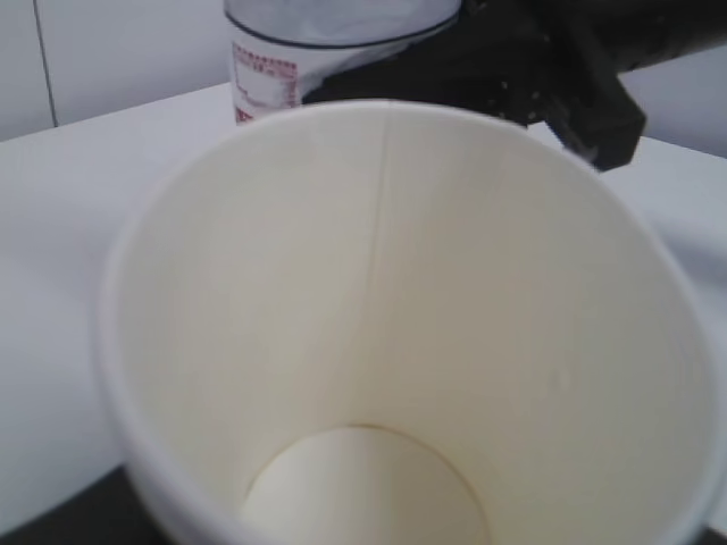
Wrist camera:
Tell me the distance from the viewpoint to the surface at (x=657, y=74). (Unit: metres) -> approx. 0.565 m
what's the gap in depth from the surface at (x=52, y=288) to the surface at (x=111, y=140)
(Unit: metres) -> approx. 0.145 m
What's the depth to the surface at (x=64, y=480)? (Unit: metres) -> approx. 0.176 m
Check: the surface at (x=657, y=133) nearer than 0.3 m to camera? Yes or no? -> no
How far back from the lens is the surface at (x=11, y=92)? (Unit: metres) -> approx. 0.378 m
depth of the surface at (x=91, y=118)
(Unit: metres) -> approx. 0.426 m
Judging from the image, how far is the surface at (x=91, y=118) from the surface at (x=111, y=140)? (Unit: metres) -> approx. 0.044 m
